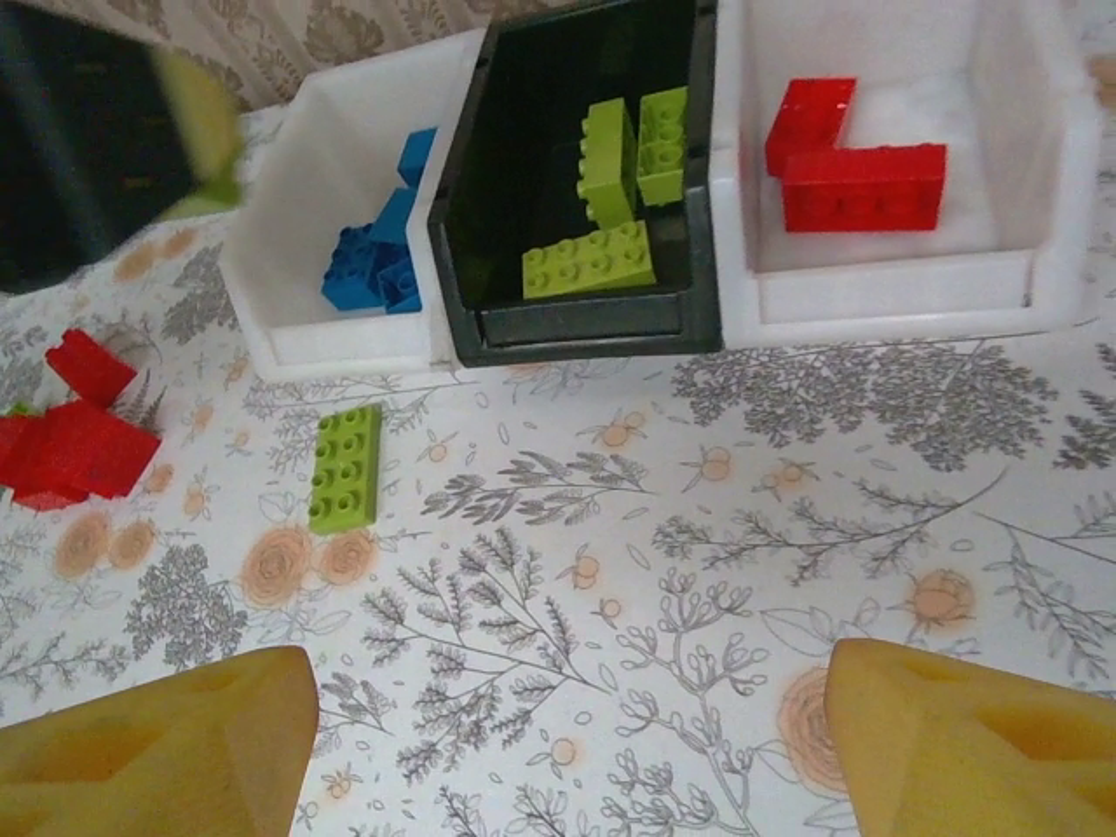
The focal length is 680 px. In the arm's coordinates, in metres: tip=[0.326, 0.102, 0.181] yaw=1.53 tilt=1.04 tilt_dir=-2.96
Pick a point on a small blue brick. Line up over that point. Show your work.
Small blue brick: pixel (412, 152)
Going straight down, the gripper lands at: (740, 771)
Gap right in the image ≈ -0.137 m
Gap up in the image ≈ 0.329 m
Image right, in the arm's axes = (cos(yaw), sin(yaw)) = (cos(1.53), sin(1.53)) = (0.041, 0.999)
Image up, in the arm's axes = (-sin(yaw), cos(yaw)) = (-0.999, 0.041)
Move = gap right × image right + gap up × image up = -0.137 × (0.041, 0.999) + 0.329 × (-0.999, 0.041) = (-0.334, -0.123) m
Goal = tip + move = (0.326, 0.102) + (-0.334, -0.123) = (-0.008, -0.021) m
Length of the move = √((-0.334)² + (-0.123)²) = 0.356 m
Already lined up (within 0.02 m)? 0.356 ≥ 0.02, so no
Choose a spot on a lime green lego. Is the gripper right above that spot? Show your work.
Lime green lego: pixel (346, 454)
Going straight down, the gripper lands at: (740, 771)
Gap right in the image ≈ -0.171 m
Gap up in the image ≈ 0.147 m
Image right, in the arm's axes = (cos(yaw), sin(yaw)) = (cos(1.53), sin(1.53)) = (0.041, 0.999)
Image up, in the arm's axes = (-sin(yaw), cos(yaw)) = (-0.999, 0.041)
Move = gap right × image right + gap up × image up = -0.171 × (0.041, 0.999) + 0.147 × (-0.999, 0.041) = (-0.154, -0.165) m
Goal = tip + move = (0.326, 0.102) + (-0.154, -0.165) = (0.172, -0.063) m
Length of the move = √((-0.154)² + (-0.165)²) = 0.226 m
Lined up (within 0.02 m)? 0.226 ≥ 0.02, so no
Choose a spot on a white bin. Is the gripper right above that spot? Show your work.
White bin: pixel (982, 77)
Going straight down, the gripper lands at: (740, 771)
Gap right in the image ≈ 0.153 m
Gap up in the image ≈ 0.271 m
Image right, in the arm's axes = (cos(yaw), sin(yaw)) = (cos(1.53), sin(1.53)) = (0.041, 0.999)
Image up, in the arm's axes = (-sin(yaw), cos(yaw)) = (-0.999, 0.041)
Move = gap right × image right + gap up × image up = 0.153 × (0.041, 0.999) + 0.271 × (-0.999, 0.041) = (-0.264, 0.164) m
Goal = tip + move = (0.326, 0.102) + (-0.264, 0.164) = (0.062, 0.266) m
Length of the move = √((-0.264)² + 0.164²) = 0.311 m
Lined up (within 0.02 m)? 0.311 ≥ 0.02, so no
